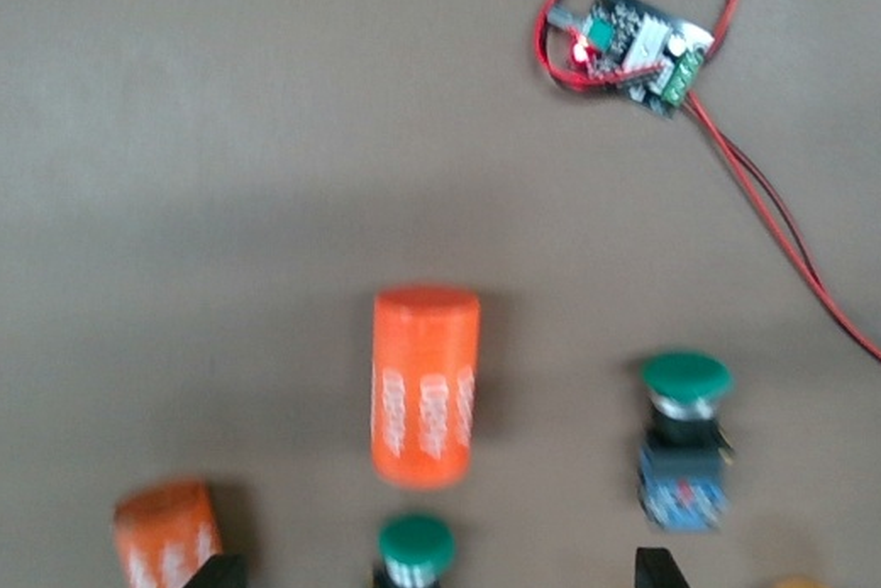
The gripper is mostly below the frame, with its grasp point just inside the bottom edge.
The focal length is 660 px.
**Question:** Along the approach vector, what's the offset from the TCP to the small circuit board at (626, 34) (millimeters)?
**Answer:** 115 mm or so.

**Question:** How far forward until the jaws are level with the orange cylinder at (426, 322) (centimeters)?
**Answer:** Approx. 11.3 cm.

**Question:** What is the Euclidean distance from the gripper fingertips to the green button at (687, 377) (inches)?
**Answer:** Looks like 6.4 in.

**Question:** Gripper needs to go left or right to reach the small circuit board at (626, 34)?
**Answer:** The answer is right.

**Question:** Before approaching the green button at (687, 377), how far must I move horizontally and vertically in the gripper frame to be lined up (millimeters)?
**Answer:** Move the gripper 98 mm right and 25 mm up.

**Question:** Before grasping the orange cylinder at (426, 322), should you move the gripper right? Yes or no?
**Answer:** No.

